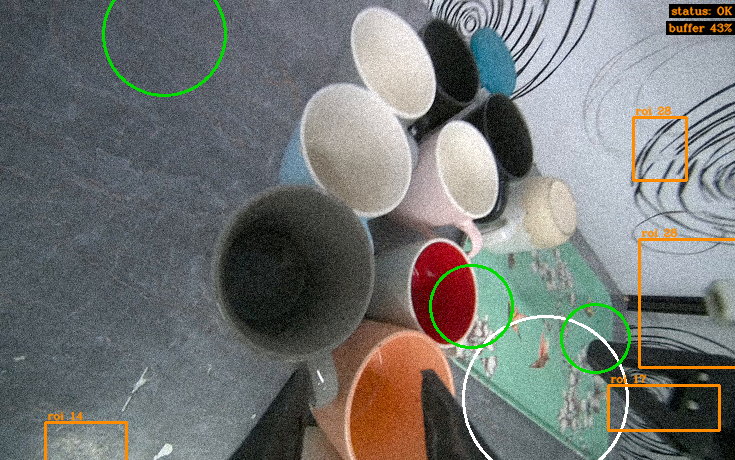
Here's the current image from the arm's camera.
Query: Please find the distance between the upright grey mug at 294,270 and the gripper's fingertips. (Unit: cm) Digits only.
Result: 14.3
